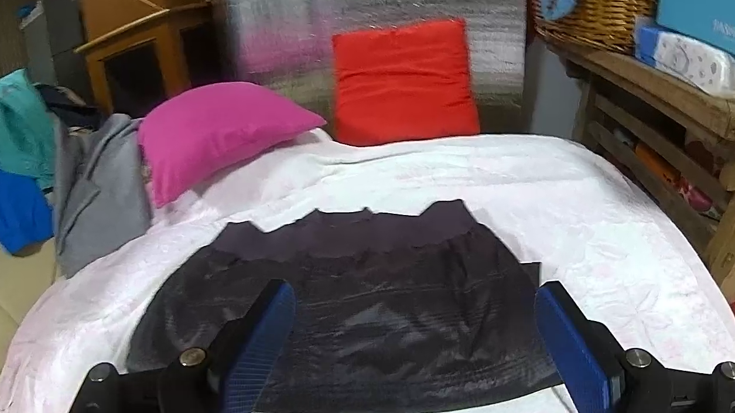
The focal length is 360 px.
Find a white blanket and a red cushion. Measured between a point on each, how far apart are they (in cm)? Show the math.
White blanket: at (609, 194), depth ≈ 64.1 cm
Red cushion: at (405, 81), depth ≈ 97.9 cm
Gap across the image ≈ 51.4 cm
Depth gap = 97.9 − 64.1 = 33.8 cm
Distance = √(gap across the image² + depth gap²) = √(51.4² + 33.8²) = 61.5 cm
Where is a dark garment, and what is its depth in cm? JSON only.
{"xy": [381, 316], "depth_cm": 36.3}
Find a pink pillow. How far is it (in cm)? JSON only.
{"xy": [218, 135], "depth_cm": 63.6}
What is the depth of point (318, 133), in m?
0.878
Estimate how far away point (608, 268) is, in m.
0.476
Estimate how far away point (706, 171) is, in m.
0.615
